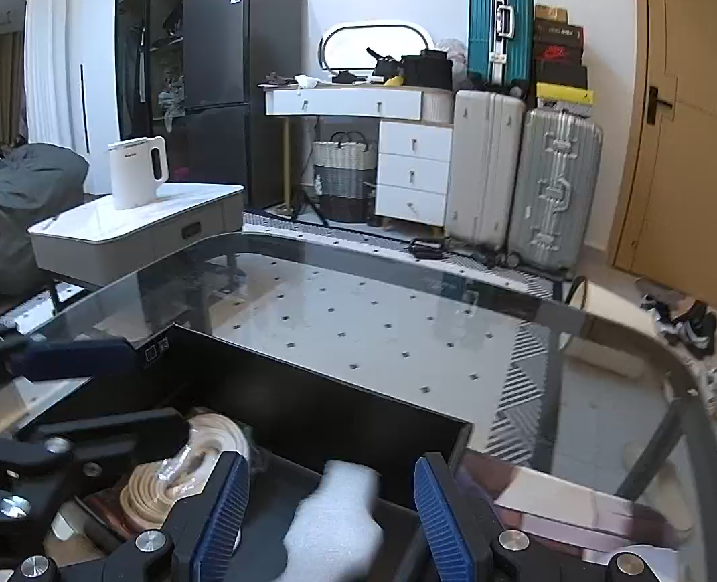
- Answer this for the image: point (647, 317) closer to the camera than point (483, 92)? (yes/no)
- yes
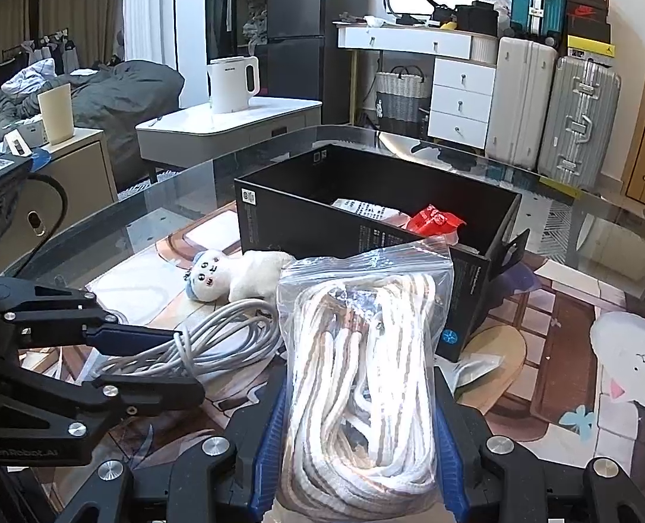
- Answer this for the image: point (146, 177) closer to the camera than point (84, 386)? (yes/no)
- no
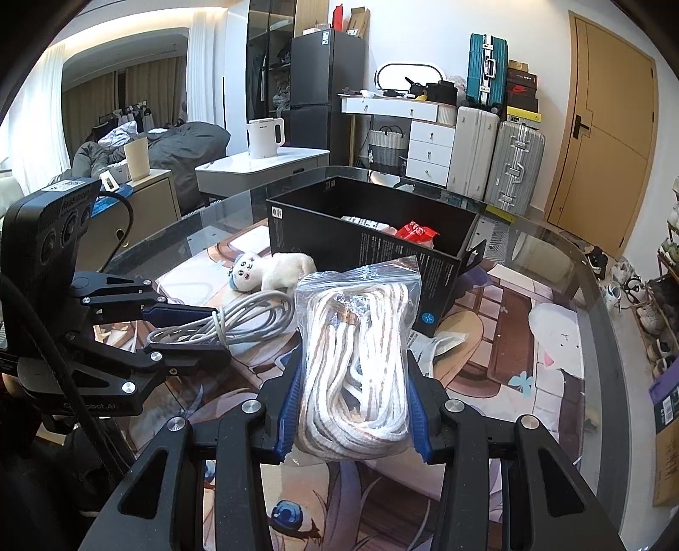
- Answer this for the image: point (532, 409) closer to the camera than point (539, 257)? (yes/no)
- yes
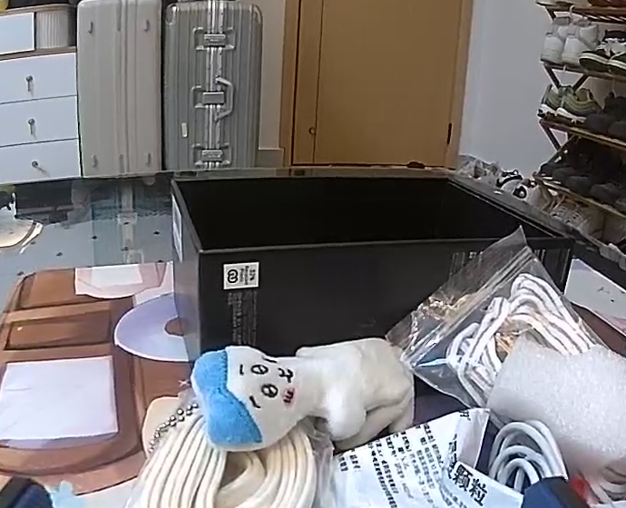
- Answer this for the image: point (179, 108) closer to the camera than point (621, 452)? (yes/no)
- no
